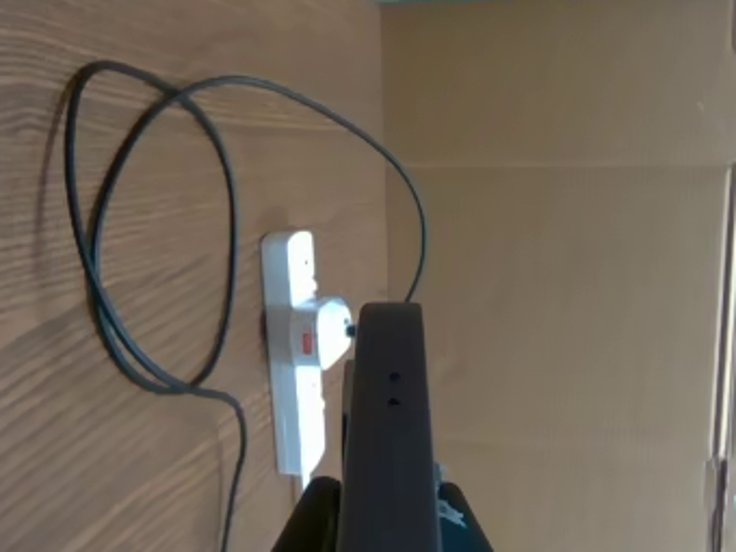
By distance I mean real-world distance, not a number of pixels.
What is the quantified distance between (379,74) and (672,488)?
0.67 m

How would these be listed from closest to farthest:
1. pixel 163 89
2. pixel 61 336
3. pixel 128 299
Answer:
pixel 61 336 → pixel 128 299 → pixel 163 89

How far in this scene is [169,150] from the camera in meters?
0.43

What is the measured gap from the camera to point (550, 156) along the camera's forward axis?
2.876 ft

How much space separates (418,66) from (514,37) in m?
0.12

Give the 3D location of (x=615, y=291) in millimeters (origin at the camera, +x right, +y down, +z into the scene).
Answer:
(318, 19, 889)

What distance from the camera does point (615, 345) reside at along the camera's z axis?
0.90m

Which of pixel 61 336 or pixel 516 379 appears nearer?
pixel 61 336

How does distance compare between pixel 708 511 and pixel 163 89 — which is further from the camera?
pixel 708 511

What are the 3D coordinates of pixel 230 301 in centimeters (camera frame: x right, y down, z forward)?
(-9.8, 1.8, 51.1)

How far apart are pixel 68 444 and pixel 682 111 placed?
76.1cm

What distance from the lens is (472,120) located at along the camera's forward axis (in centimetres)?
89.4

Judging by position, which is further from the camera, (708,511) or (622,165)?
(708,511)

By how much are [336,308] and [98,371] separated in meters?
0.24

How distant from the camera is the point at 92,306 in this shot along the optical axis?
367 mm

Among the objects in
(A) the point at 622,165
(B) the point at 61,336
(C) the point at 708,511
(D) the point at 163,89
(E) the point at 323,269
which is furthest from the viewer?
(C) the point at 708,511

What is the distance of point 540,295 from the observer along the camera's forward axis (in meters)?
0.92

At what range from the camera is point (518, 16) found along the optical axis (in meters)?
0.85

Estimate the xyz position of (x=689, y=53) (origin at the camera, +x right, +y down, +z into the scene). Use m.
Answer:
(0.380, -0.264, 0.809)

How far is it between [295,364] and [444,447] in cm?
48.0

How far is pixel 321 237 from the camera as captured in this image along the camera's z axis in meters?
0.70

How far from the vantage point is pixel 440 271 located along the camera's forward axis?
94.5 cm

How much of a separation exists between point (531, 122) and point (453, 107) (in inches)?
3.98
